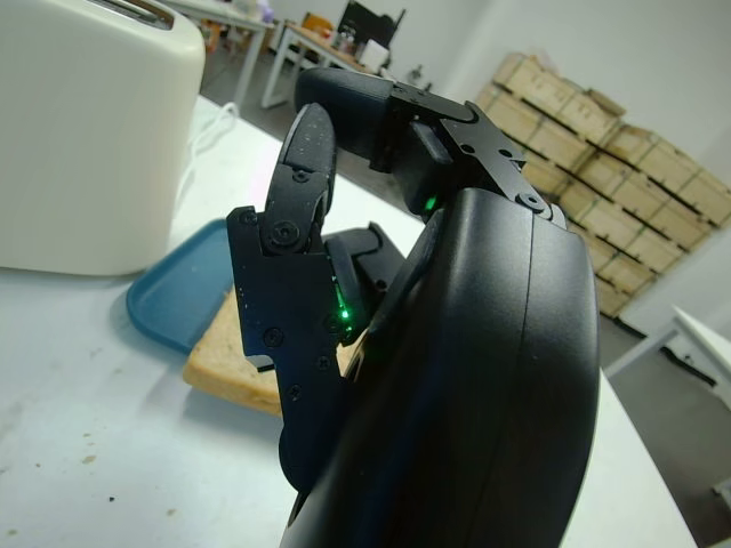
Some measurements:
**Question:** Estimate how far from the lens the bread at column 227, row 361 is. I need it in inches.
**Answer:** 8.3

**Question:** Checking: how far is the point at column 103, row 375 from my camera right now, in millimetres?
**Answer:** 194

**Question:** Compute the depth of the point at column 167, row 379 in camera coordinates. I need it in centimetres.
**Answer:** 20.9

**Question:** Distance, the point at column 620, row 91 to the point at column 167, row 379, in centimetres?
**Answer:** 355.9

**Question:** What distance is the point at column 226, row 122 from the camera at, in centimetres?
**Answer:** 52.9

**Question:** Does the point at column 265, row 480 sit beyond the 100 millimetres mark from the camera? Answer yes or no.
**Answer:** Yes.

